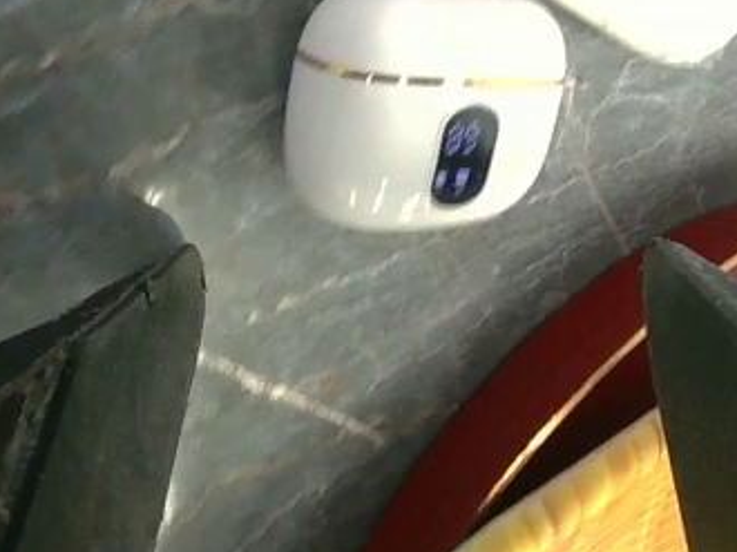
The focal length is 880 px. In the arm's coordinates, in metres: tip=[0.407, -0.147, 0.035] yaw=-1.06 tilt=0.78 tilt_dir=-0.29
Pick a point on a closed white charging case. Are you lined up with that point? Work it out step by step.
Closed white charging case: at (425, 101)
Going straight down, the gripper lands at: (343, 209)
Gap right in the picture ≈ 0.002 m
Gap up in the picture ≈ 0.029 m
Picture right, in the arm's axes = (cos(yaw), sin(yaw)) = (cos(-1.06), sin(-1.06)) = (0.489, -0.872)
Picture up, in the arm's axes = (-sin(yaw), cos(yaw)) = (0.872, 0.489)
Move = gap right × picture right + gap up × picture up = 0.002 × (0.489, -0.872) + 0.029 × (0.872, 0.489) = (0.026, 0.012) m
Goal = tip + move = (0.407, -0.147) + (0.026, 0.012) = (0.433, -0.135) m
Length of the move = √(0.026² + 0.012²) = 0.029 m
Lined up (within 0.02 m)? 0.029 ≥ 0.02, so no
